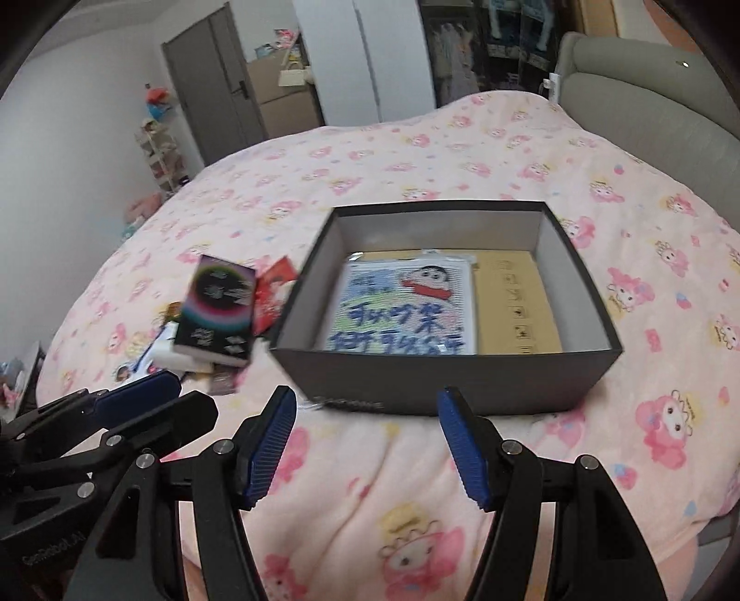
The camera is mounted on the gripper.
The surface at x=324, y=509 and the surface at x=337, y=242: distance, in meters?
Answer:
0.332 meters
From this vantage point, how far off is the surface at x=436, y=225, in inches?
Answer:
14.6 inches
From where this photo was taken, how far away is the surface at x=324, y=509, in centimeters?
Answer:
22.0 centimeters
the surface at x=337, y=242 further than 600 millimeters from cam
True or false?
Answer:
false
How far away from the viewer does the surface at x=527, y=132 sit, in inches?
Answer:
24.2 inches
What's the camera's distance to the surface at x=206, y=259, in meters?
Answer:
0.413 meters
